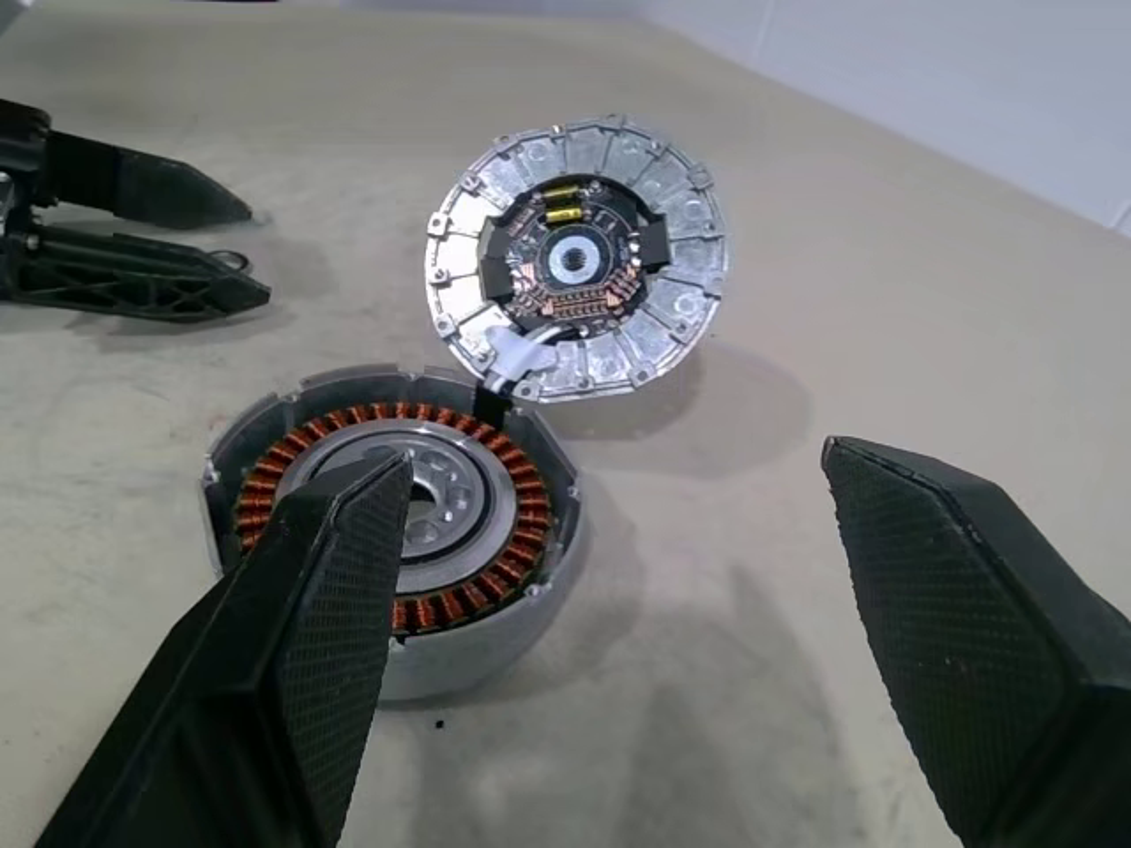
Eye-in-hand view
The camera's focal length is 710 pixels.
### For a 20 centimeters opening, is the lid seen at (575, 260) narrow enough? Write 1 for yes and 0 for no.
1

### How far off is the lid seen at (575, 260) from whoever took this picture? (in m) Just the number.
0.215

